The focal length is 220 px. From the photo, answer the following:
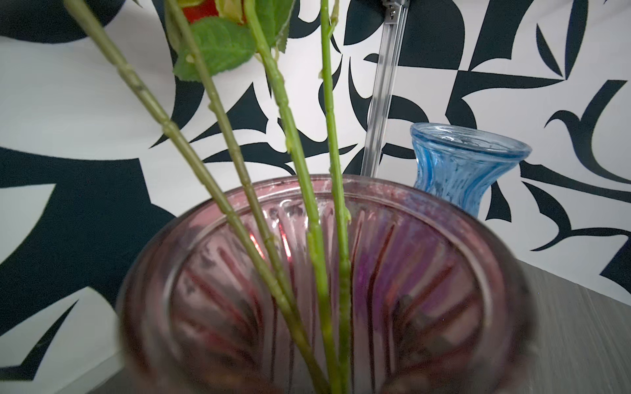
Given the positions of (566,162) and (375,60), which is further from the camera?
(375,60)

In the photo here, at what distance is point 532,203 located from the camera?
0.43 m

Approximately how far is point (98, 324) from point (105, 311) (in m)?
0.01

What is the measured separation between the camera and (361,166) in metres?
0.60

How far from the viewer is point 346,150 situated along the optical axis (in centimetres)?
51.8

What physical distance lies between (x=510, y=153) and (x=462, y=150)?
36 millimetres

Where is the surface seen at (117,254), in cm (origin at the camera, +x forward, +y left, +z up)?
(22.0, 20.6, -6.2)

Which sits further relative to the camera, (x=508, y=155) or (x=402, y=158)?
(x=402, y=158)

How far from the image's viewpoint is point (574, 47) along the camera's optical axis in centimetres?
34.8

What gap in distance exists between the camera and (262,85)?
0.978ft

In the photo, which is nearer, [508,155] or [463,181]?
[508,155]

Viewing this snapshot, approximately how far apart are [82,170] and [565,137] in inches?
25.72

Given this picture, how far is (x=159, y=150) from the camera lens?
225 mm

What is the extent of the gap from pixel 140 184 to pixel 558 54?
61.8 centimetres

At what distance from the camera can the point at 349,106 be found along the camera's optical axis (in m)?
0.48

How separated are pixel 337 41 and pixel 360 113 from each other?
0.16 m

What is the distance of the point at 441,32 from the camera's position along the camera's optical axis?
1.464 feet

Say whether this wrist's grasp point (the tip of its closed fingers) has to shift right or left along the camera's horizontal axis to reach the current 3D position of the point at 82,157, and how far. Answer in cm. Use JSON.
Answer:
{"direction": "left", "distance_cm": 20.0}

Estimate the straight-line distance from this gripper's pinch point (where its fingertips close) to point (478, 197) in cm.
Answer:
19.9

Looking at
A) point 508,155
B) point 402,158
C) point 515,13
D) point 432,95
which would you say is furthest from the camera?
point 402,158

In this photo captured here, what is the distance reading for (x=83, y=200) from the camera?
0.625ft

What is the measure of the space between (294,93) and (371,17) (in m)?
0.24

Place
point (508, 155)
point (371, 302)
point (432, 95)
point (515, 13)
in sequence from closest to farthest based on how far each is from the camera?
point (371, 302), point (508, 155), point (515, 13), point (432, 95)

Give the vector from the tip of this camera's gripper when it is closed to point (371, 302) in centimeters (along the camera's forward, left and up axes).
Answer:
(2.5, -2.7, -0.7)

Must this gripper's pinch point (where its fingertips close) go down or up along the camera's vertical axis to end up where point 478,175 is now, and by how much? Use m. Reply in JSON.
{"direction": "up", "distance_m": 0.062}

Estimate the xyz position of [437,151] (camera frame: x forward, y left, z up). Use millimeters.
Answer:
(199, -103, 31)

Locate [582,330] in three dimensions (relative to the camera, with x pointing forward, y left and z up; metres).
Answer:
(0.294, -0.346, -0.179)
